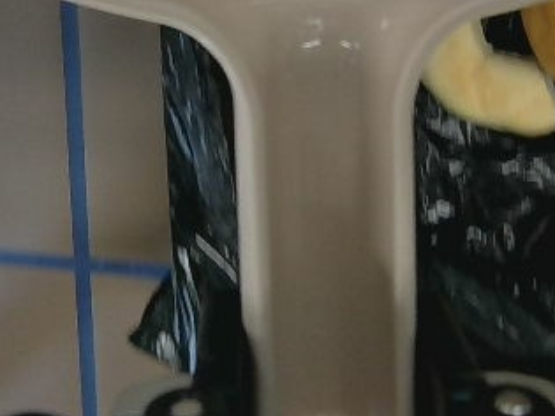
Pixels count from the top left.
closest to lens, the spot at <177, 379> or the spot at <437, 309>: The spot at <177, 379>
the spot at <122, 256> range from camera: 493mm
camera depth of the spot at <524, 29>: 375mm
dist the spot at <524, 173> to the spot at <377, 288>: 307mm
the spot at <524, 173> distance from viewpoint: 425mm
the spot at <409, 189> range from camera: 141mm
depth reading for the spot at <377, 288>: 140mm
